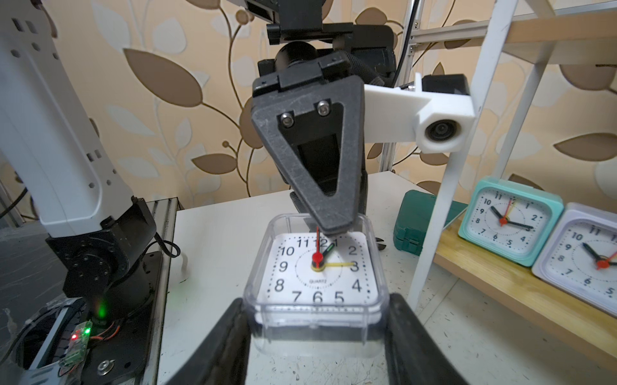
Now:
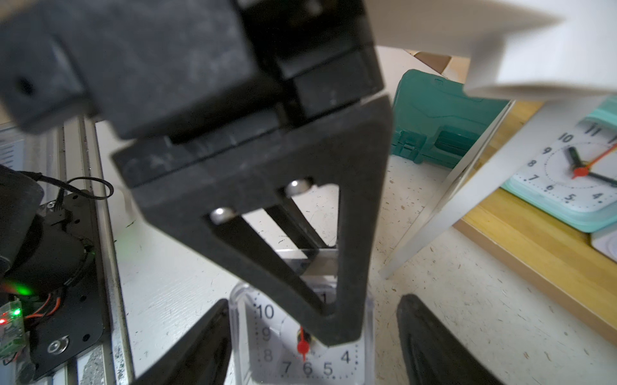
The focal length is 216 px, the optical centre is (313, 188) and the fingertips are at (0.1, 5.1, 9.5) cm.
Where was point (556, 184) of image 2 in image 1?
[497, 233]
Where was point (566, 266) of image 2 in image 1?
[516, 285]
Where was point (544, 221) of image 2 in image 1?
[500, 261]
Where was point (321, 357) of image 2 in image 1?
[332, 285]
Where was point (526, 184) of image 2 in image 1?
[481, 236]
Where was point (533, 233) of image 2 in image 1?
[491, 265]
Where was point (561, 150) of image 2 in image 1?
[489, 209]
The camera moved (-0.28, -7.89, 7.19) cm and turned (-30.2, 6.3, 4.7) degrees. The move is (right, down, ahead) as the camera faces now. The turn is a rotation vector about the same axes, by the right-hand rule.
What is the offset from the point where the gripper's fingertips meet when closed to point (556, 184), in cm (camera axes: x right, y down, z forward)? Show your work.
In image 1: (497, 233)
Lens distortion: small
With the camera's turn undone = (497, 233) rotated by (30.2, -6.3, -4.7) degrees = (465, 103)
Disparity in x = 465 - 556 = -91 px
Pixels from centre = 465 - 313 = 152 px
Depth = (focal length * move right - pixels from centre * move ahead) / disparity = (216 * (-0.28) - 152 * 7.19) / (-91) = (-60.48 - 1092.88) / (-91) = -1153.36 / (-91) = 12.7 cm
Right of the camera = (x - centre x) * depth / focal length = (556 - 313) * 12.7 / 216 = 14.3 cm
Down from the camera = (y - centre y) * depth / focal length = (184 - 188) * 12.7 / 216 = -0.2 cm
Offset = (right, down, depth) - fingertips = (14.3, -0.2, 12.7) - (0.1, 5.1, 9.5) = (14.2, -5.3, 3.2) cm
Between the fingers? no
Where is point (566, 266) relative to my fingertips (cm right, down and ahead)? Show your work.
In image 1: (516, 285)
Lens distortion: small
With the camera's turn undone = (516, 285) rotated by (30.2, -6.3, -4.7) degrees = (467, 149)
Disparity in y = 149 - 266 = -117 px
Pixels from centre = 149 - 188 = -39 px
Depth = (focal length * move down - pixels from centre * move ahead) / disparity = (216 * (-7.89) - (-39) * 7.19) / (-117) = (-1704.24 - (-280.41)) / (-117) = -1423.83 / (-117) = 12.2 cm
Right of the camera: about 14.3 cm
Down from the camera: about 4.1 cm
Offset = (right, down, depth) - fingertips = (14.3, 4.1, 12.2) - (0.1, 5.1, 9.5) = (14.2, -1.0, 2.7) cm
Between the fingers? no
